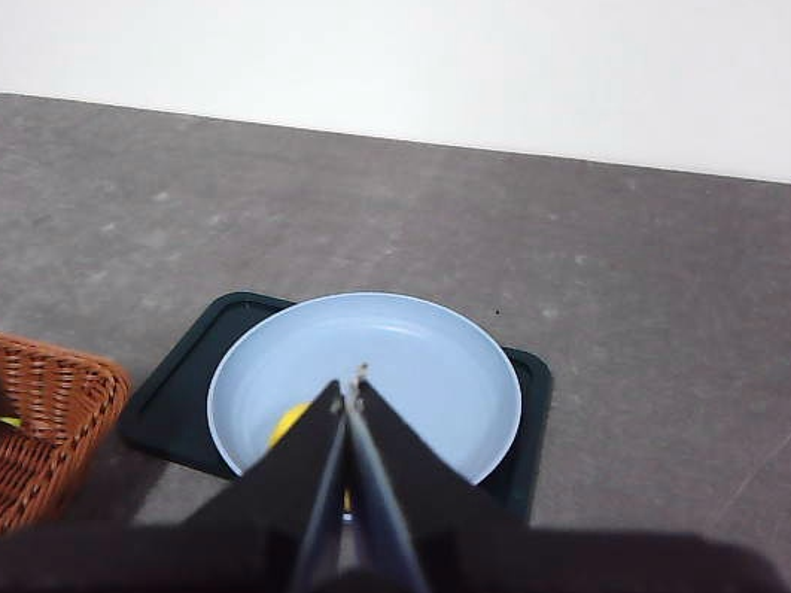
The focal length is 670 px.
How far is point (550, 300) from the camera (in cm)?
54.5
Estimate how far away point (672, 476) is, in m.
0.40
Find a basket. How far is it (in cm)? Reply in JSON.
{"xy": [11, 479], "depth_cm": 41.3}
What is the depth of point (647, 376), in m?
0.47
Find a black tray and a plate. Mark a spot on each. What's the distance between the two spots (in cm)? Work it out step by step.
Black tray: pixel (163, 422), depth: about 44.7 cm
Plate: pixel (441, 370), depth: about 46.6 cm
Offset across the image: about 19.1 cm
Depth offset = 46.6 - 44.7 = 1.9 cm
Straight-line distance = sqrt(offset across the image^2 + depth offset^2) = sqrt(19.1^2 + 1.9^2) = 19.2 cm
